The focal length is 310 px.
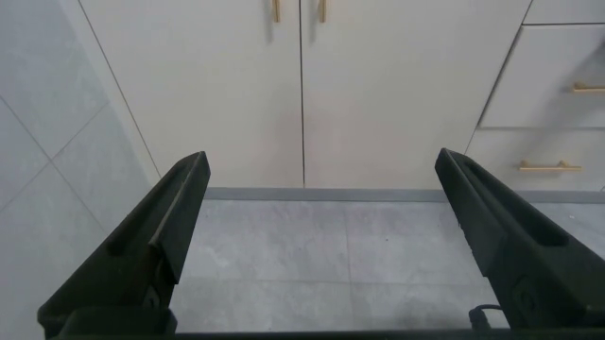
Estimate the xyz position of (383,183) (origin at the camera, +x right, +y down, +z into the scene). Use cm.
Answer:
(23.9, 2.8, 88.9)

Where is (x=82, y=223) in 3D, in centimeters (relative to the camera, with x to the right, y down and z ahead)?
(-46.9, 10.6, 64.9)

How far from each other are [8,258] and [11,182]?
0.124m

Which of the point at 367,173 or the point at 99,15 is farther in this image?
the point at 367,173

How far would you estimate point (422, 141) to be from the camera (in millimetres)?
770

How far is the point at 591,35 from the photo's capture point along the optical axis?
58.0 centimetres

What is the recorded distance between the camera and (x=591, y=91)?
2.099 feet

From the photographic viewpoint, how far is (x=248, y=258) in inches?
34.31

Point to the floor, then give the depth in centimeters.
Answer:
[312,246], 89.8 centimeters

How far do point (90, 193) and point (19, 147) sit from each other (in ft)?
0.598

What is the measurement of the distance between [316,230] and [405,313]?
0.332m

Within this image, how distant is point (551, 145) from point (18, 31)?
1.153 m

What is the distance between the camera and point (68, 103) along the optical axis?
1.993 ft

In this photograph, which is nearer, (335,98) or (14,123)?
(14,123)

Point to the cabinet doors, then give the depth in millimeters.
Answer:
(397,85), 666 millimeters

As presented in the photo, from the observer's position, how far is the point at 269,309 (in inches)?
29.89

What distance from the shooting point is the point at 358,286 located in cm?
79.6

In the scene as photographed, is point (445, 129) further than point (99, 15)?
Yes

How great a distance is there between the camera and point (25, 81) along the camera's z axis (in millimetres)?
520
